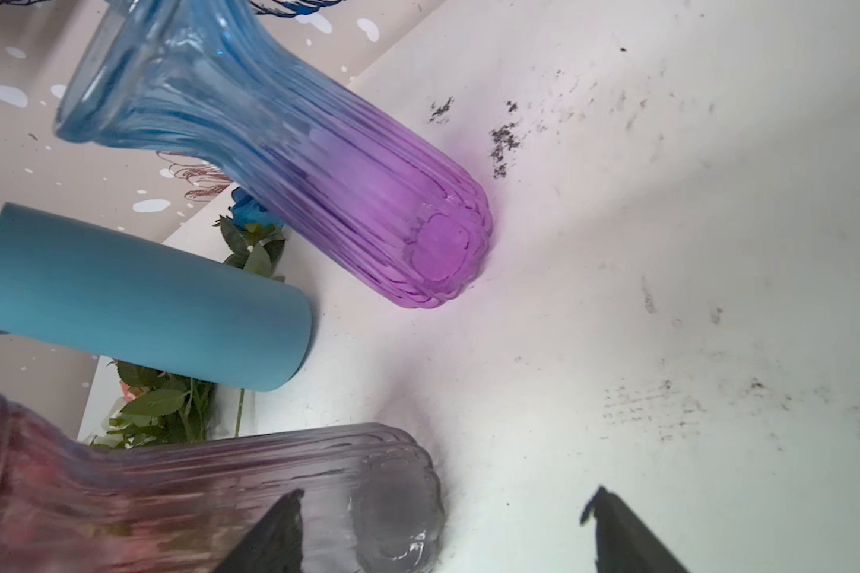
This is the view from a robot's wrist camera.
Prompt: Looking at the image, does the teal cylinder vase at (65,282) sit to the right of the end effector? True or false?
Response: False

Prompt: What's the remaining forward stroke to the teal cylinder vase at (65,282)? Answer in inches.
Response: 6.4

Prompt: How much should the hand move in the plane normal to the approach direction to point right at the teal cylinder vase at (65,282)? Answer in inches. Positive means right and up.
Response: (-9.3, -0.9)

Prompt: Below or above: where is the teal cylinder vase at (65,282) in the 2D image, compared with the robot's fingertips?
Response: Above

